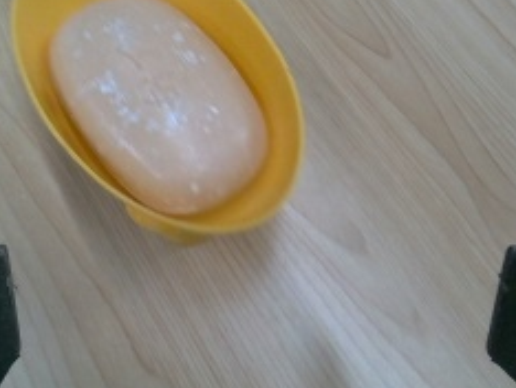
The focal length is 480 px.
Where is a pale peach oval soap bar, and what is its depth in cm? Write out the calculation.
Pixel: (159, 102)
Opposite edges: (94, 146), (224, 55)
Size in the image = √((224 - 94)² + (146 - 55)²) = 159 px
Physical size ≈ 5.7 cm
Depth = focal length · physical size / size in the image = 480 · 5.7 / 159 = 17.2 cm
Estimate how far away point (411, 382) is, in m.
0.173
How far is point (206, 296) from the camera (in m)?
0.186
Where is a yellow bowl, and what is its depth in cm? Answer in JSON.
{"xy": [215, 16], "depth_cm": 17.8}
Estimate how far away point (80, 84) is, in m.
0.164
